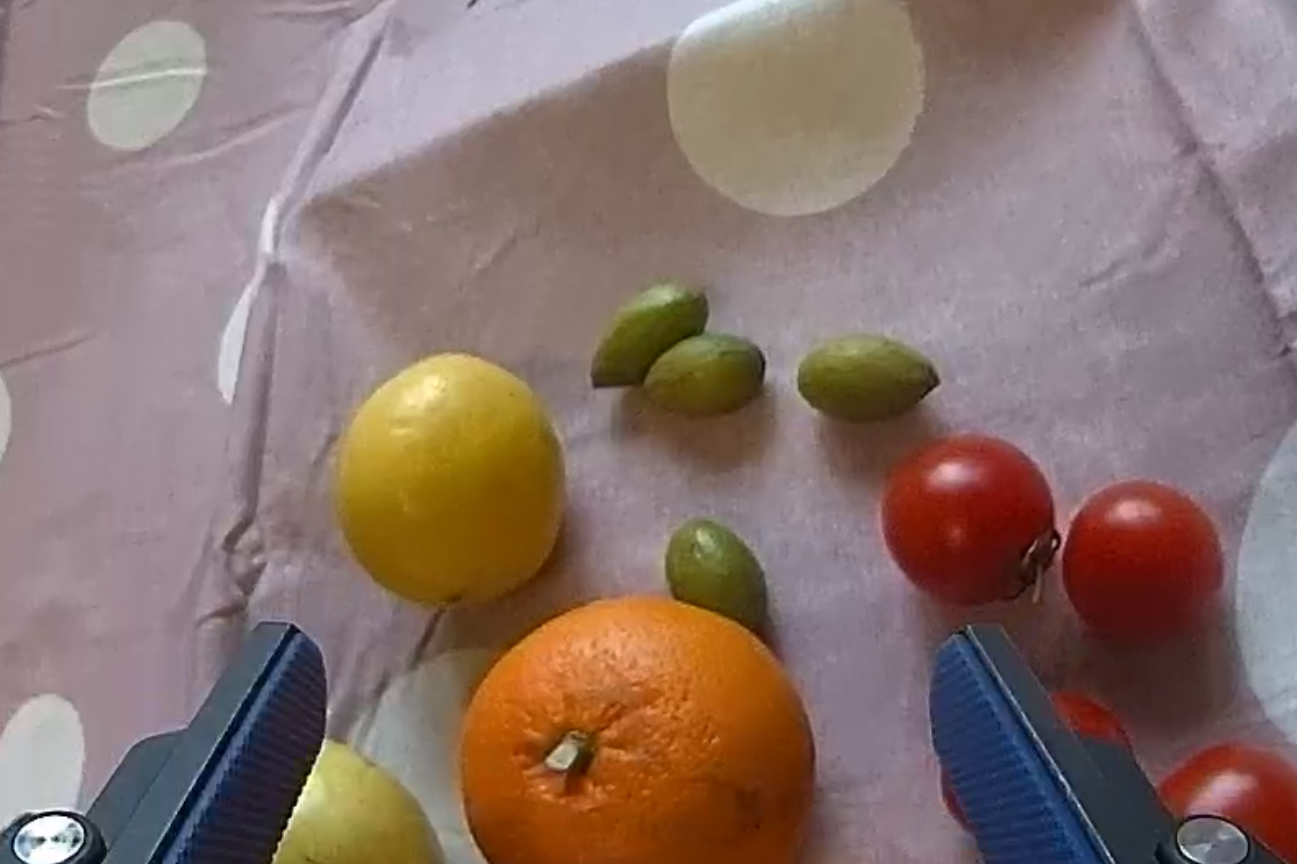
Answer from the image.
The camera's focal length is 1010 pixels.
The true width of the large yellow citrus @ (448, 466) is 5.0 cm.
